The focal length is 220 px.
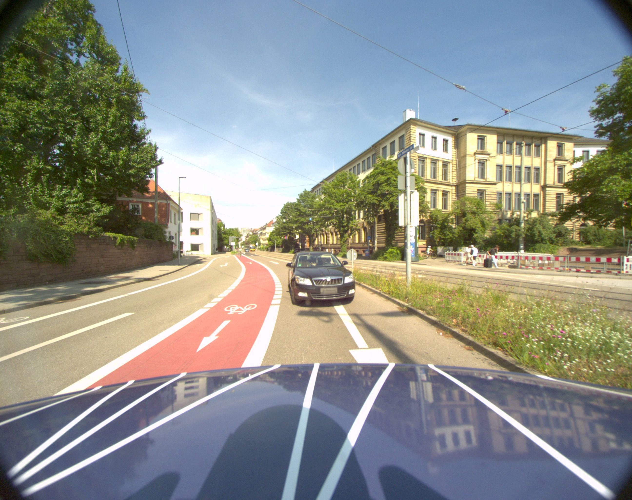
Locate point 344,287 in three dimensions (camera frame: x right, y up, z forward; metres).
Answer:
(0.75, -0.94, 6.03)

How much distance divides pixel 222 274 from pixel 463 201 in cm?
2922

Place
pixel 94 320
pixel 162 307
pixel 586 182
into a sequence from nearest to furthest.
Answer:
pixel 94 320 < pixel 162 307 < pixel 586 182

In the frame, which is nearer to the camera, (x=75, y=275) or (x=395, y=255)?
(x=75, y=275)

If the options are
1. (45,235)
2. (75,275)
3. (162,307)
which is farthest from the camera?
(75,275)

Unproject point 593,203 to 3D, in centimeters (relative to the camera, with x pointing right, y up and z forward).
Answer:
(2669, 475, 2142)

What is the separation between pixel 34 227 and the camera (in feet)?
30.7

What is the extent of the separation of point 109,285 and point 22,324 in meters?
5.67

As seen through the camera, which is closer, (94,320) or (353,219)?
(94,320)

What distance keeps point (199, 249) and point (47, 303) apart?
47264mm

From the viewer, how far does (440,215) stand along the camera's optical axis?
30229mm

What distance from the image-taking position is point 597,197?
20142mm

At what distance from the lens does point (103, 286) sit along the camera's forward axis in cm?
1043

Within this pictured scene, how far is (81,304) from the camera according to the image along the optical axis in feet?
24.6

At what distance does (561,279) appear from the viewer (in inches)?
466

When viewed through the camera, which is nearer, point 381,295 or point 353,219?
point 381,295

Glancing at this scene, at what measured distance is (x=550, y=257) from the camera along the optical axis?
1776cm

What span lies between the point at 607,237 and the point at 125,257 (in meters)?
61.2

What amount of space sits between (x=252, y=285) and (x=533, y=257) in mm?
22821

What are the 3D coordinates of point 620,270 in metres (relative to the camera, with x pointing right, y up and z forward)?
(20.39, -1.23, 14.92)

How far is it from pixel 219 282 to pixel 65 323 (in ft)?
20.7

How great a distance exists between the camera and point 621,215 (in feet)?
81.1

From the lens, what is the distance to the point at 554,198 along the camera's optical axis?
35.9 meters
